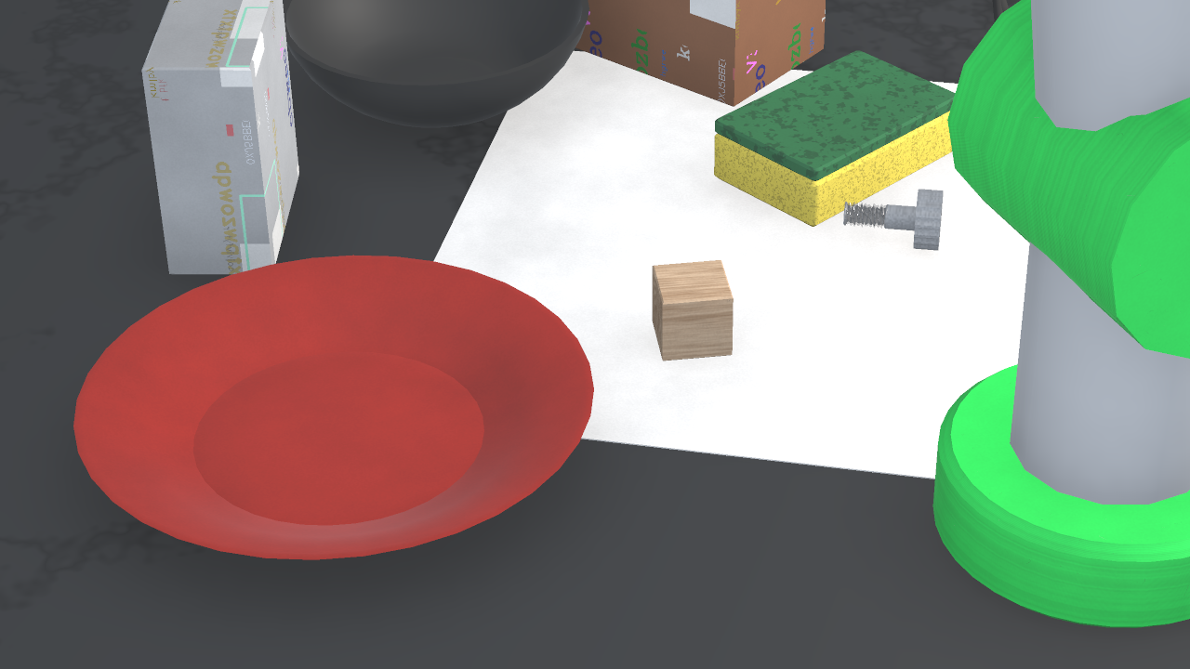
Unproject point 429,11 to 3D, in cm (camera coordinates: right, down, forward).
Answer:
(-7.6, -14.9, 113.2)

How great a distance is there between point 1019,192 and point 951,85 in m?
0.356

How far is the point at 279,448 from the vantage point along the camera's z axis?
0.877 m

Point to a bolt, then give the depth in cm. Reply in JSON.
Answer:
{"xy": [905, 217], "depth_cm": 97.9}

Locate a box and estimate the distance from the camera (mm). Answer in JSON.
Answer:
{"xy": [221, 133], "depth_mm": 942}

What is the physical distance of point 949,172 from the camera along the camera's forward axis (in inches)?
40.78

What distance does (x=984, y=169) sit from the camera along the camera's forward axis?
769 mm

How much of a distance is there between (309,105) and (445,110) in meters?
0.087

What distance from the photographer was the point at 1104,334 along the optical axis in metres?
0.759

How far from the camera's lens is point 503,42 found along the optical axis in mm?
1121

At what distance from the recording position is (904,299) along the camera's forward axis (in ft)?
3.138

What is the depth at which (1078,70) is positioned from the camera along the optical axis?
711 mm

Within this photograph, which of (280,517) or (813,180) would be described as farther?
(813,180)

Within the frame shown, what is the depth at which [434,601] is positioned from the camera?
0.813 metres

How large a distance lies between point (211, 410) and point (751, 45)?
0.317 metres

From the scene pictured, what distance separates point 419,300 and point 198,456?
11.2 centimetres

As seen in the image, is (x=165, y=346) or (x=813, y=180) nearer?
(x=165, y=346)

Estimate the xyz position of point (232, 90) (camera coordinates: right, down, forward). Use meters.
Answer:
(-0.137, -0.093, 0.931)

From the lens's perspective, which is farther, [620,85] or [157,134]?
[620,85]
